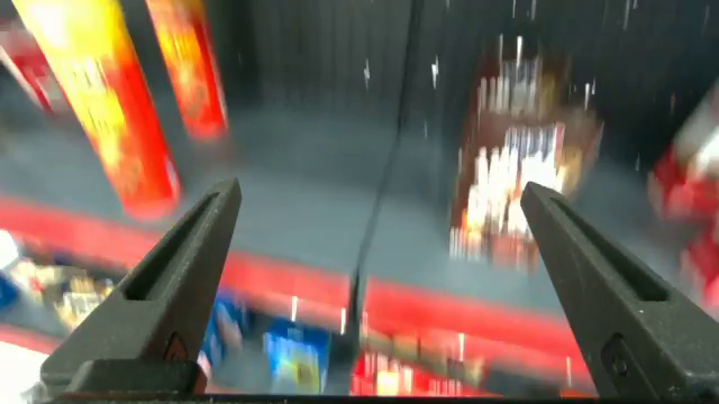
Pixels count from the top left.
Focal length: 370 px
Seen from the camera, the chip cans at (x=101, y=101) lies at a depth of 35 cm.
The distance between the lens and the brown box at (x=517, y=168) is 31 cm.
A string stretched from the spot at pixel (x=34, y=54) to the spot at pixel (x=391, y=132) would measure 54 cm.
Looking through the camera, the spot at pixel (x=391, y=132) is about 56 cm away.
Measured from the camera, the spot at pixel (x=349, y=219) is 41 cm away.
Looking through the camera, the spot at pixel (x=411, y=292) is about 34 cm away.
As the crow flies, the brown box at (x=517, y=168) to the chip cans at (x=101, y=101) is 38 cm.
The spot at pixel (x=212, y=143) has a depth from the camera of 52 cm.
